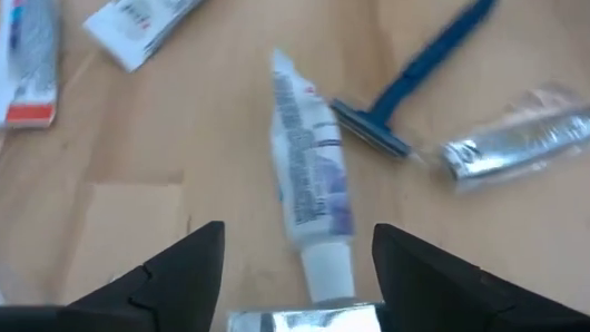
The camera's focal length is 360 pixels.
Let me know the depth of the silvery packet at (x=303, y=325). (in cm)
12.0

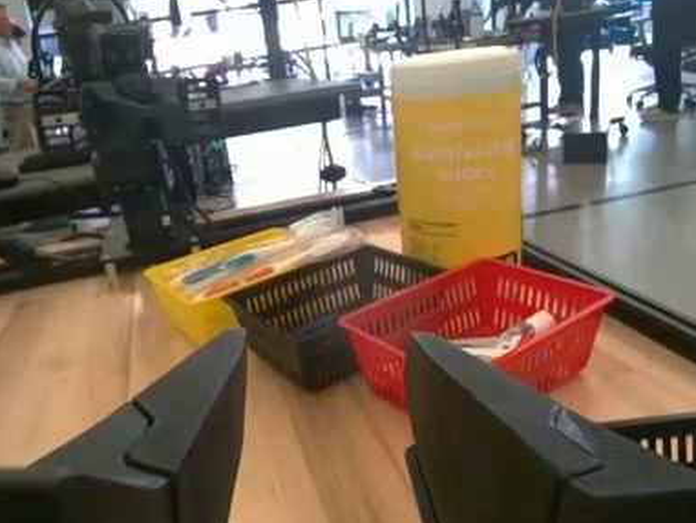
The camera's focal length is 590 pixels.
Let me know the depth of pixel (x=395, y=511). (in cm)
32.1

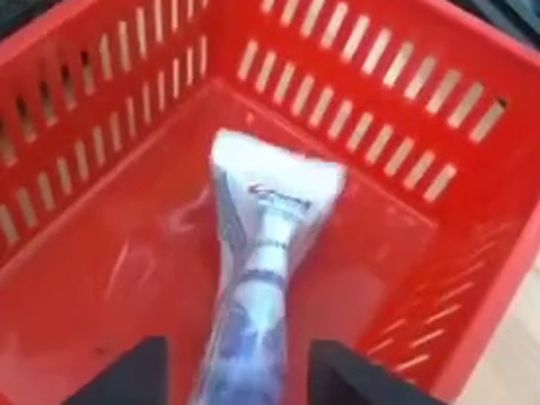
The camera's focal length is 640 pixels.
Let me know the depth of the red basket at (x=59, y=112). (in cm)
15.2

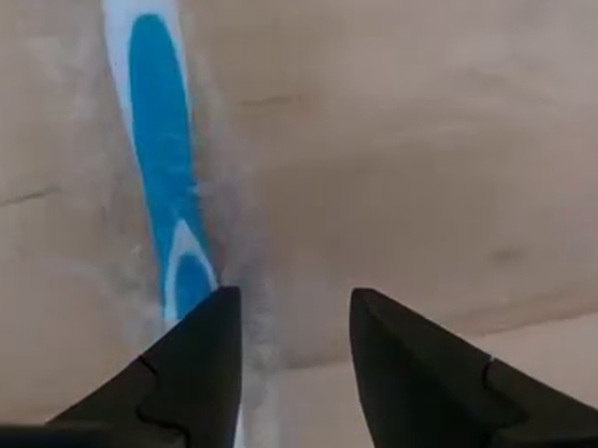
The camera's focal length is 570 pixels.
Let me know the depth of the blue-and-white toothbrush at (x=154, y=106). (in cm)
11.1

